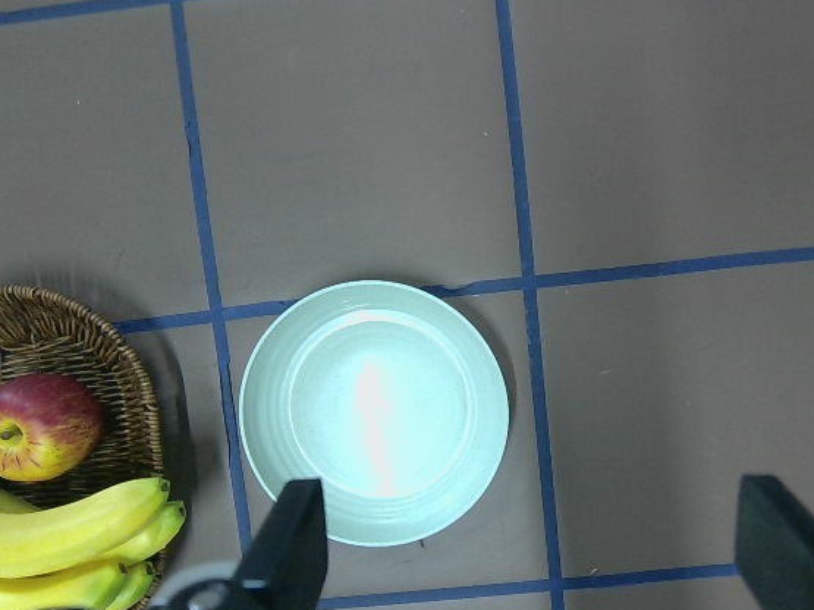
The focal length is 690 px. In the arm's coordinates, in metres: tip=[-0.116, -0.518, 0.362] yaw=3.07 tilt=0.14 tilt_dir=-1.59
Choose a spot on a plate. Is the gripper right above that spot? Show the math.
Plate: at (373, 386)
Where the gripper would land: (511, 343)
Error right in the picture: about -0.104 m
Error up in the picture: about -0.031 m
Picture right, in the arm's axes = (cos(yaw), sin(yaw)) = (cos(3.07), sin(3.07)) = (-0.997, 0.072)
Picture up, in the arm's axes = (-sin(yaw), cos(yaw)) = (-0.072, -0.997)
Move = error right * picture right + error up * picture up = -0.104 * (-0.997, 0.072) + (-0.031) * (-0.072, -0.997) = (0.106, 0.023) m
New position = tip + move = (-0.116, -0.518) + (0.106, 0.023) = (-0.010, -0.495) m
Distance to move = sqrt(0.106^2 + 0.023^2) = 0.108 m
Lined up (within 0.02 m)? 0.108 >= 0.02, so no
